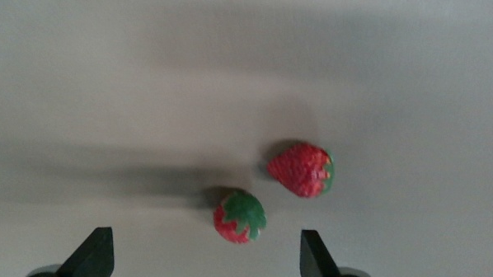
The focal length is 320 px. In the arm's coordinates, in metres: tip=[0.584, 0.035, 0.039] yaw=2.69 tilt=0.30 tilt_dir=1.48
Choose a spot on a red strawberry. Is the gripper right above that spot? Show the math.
Red strawberry: pixel (303, 167)
Spot straight below the gripper: (206, 187)
Gap right in the picture ≈ 0.055 m
Gap up in the picture ≈ 0.023 m
Picture right, in the arm's axes = (cos(yaw), sin(yaw)) = (cos(2.69), sin(2.69)) = (-0.900, 0.436)
Picture up, in the arm's axes = (-sin(yaw), cos(yaw)) = (-0.436, -0.900)
Move = gap right × picture right + gap up × picture up = 0.055 × (-0.900, 0.436) + 0.023 × (-0.436, -0.900) = (-0.060, 0.003) m
Target = tip + move = (0.584, 0.035) + (-0.060, 0.003) = (0.524, 0.038) m
Length of the move = √((-0.060)² + 0.003²) = 0.060 m
Lined up (within 0.02 m)? 0.060 ≥ 0.02, so no
